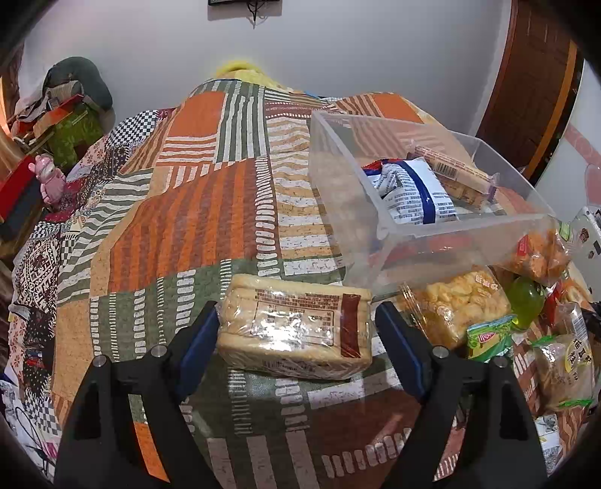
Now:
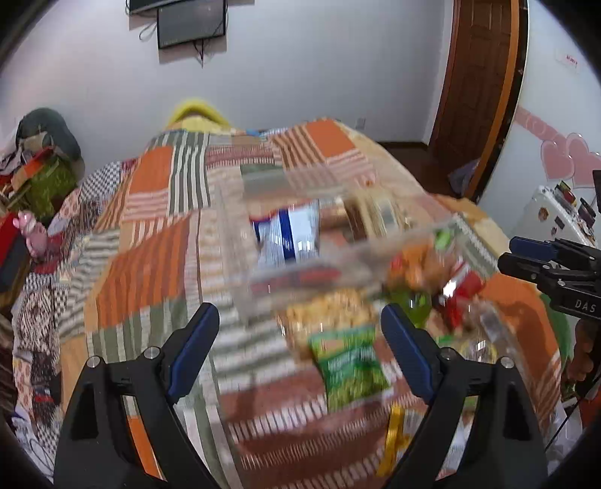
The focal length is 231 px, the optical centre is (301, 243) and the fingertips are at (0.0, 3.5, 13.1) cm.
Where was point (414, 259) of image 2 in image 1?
[538, 246]
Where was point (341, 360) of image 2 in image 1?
[493, 355]
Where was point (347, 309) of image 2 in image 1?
[490, 295]
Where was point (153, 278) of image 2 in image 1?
[201, 230]
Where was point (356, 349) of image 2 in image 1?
[502, 344]
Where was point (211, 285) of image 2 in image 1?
[296, 246]
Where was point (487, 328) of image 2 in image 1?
[576, 332]
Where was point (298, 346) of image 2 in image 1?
[447, 339]
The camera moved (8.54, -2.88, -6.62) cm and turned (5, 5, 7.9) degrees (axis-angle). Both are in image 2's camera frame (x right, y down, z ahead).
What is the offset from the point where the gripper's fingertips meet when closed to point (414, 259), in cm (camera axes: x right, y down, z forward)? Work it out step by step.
Match in image 1: (538, 246)
Lens distortion: too large to triangulate
Depth ~ 20.0 cm
Right of the camera ~ 10.7 cm
Down from the camera ~ 1.5 cm
From the fingertips = (right, down, depth) - fingertips = (10.7, 1.5, 20.0) - (0.0, 3.5, 13.1) = (10.7, -2.0, 6.9) cm
Between the fingers? no
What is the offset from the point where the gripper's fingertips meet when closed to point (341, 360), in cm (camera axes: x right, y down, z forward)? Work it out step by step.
Match in image 1: (493, 355)
Lens distortion: too large to triangulate
Depth ~ 16.0 cm
Right of the camera ~ 3.1 cm
Down from the camera ~ 9.0 cm
From the fingertips = (right, down, depth) - fingertips = (3.1, 9.0, 16.0) - (0.0, 3.5, 13.1) = (3.1, 5.5, 2.9) cm
Between the fingers? no
